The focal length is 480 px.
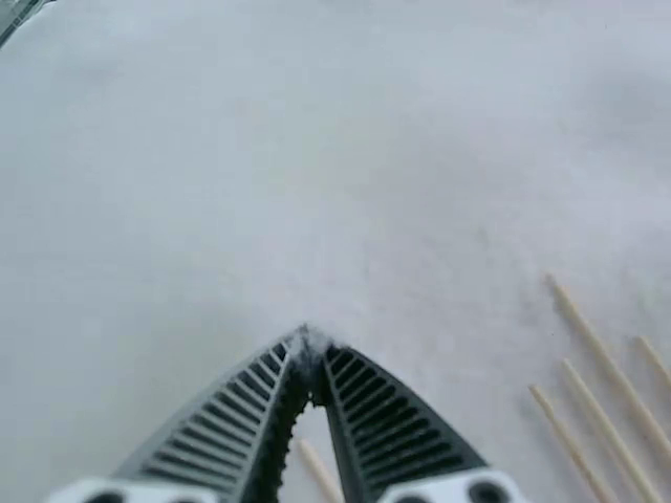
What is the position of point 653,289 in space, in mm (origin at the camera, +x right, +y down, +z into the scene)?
(142, 19, 206)

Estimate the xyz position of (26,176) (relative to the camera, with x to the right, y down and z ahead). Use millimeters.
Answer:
(-187, -44, 300)

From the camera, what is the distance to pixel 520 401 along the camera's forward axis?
0.644 ft

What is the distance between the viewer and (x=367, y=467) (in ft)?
0.288

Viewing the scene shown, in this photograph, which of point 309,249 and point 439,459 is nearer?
point 439,459

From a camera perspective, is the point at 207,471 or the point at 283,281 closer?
the point at 207,471

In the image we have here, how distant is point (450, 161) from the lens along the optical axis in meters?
0.251

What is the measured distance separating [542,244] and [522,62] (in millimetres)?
114

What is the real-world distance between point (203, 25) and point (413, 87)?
0.159 m

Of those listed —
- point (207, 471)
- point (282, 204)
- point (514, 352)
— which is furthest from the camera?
point (282, 204)

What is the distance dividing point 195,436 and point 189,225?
0.184 m

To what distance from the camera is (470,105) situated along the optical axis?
0.264 m

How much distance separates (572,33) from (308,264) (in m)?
0.203

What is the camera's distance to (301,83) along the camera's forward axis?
294mm

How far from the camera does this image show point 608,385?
0.193m

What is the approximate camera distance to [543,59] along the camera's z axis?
269mm

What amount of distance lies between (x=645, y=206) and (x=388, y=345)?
0.446 ft

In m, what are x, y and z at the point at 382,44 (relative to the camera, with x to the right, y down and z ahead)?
(0.035, -0.125, 0.297)

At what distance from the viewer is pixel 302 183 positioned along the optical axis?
10.30 inches

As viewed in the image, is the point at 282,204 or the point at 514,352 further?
the point at 282,204

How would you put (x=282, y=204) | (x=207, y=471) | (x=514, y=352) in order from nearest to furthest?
(x=207, y=471) → (x=514, y=352) → (x=282, y=204)

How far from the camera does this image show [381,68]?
287 mm

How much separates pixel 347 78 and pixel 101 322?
0.642 feet
